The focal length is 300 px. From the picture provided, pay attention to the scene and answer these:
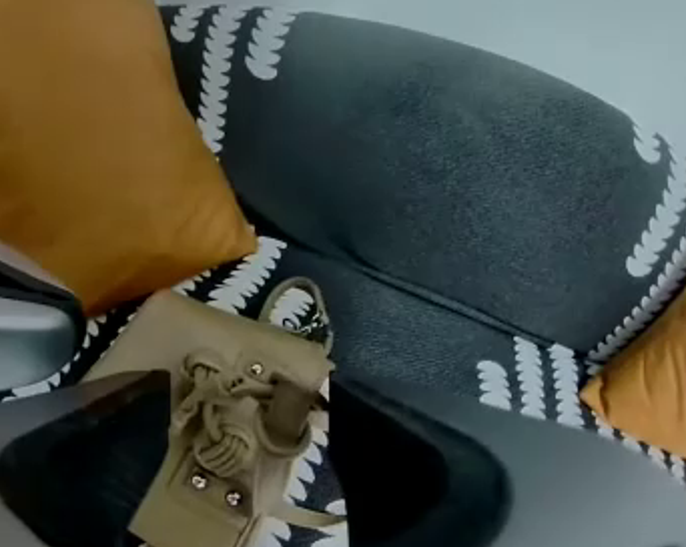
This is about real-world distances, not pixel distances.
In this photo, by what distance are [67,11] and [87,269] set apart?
0.998ft

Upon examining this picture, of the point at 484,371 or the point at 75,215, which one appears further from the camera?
the point at 484,371

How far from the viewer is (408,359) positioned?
1.378 ft

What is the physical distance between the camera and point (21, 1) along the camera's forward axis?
11.7 cm

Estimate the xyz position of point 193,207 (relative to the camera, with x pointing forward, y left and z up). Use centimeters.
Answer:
(33.9, 18.3, 8.1)

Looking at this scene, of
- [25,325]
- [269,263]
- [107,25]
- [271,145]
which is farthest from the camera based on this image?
[269,263]

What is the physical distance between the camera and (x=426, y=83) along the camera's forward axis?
12.73 inches

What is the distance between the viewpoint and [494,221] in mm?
400

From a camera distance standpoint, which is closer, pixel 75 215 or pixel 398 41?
pixel 75 215

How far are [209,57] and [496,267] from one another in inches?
19.60

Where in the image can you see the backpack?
(223, 449)

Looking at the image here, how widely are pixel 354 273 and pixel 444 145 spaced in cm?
22.1

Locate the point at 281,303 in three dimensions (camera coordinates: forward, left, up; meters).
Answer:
(0.388, 0.077, -0.040)

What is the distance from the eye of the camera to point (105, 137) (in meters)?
0.226

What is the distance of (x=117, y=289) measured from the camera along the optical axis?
0.295m

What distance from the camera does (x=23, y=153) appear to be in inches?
6.58

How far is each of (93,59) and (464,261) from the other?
0.532 m

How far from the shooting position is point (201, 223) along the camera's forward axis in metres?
0.355
